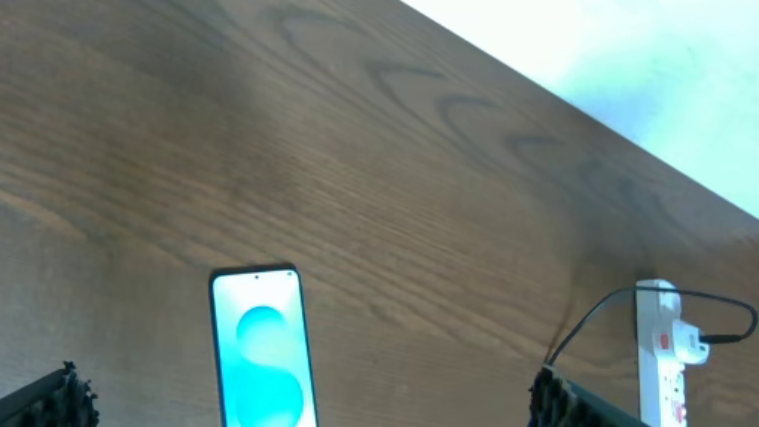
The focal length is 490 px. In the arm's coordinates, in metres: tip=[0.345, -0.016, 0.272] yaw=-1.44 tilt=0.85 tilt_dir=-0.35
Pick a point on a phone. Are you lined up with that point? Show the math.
Phone: pixel (261, 342)
Spot straight below the gripper: (123, 374)
Offset right in the image ≈ 0.096 m
Offset up in the image ≈ 0.025 m
Image right, in the arm's axes = (cos(yaw), sin(yaw)) = (cos(-1.44), sin(-1.44)) = (0.130, -0.991)
Image up, in the arm's axes = (-sin(yaw), cos(yaw)) = (0.991, 0.130)
Move = offset right · image right + offset up · image up = 0.096 · (0.130, -0.991) + 0.025 · (0.991, 0.130) = (0.037, -0.092) m
New position = tip + move = (0.345, -0.016) + (0.037, -0.092) = (0.382, -0.108) m
Distance to move = √(0.037² + (-0.092)²) = 0.099 m
Lined up (within 0.02 m)? 0.099 ≥ 0.02, so no
